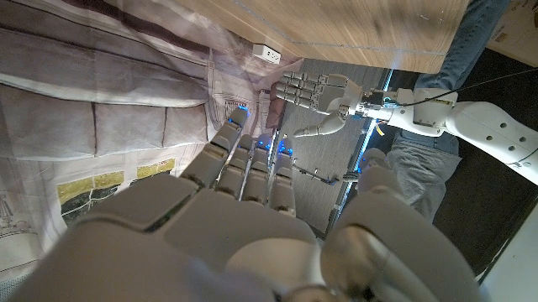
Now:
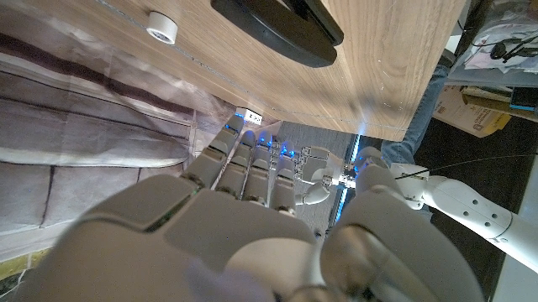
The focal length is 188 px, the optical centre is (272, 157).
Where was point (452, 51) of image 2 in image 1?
out of view
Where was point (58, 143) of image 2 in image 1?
[92, 80]
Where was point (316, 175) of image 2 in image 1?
[332, 105]
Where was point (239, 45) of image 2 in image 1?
out of view
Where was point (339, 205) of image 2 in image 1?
[360, 152]
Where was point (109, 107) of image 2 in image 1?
[129, 45]
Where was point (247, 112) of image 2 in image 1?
[265, 50]
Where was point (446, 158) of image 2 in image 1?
[493, 100]
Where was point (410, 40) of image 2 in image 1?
out of view
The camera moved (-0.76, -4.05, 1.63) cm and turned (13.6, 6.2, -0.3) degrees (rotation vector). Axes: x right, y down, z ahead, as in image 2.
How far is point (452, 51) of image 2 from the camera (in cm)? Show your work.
Match in image 1: out of view, so can't triangulate
Depth ≈ 110.9 cm
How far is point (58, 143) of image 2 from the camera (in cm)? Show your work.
Match in image 1: (92, 80)
Lens distortion: small, but non-square pixels can throw off triangulation
Depth ≈ 44.3 cm
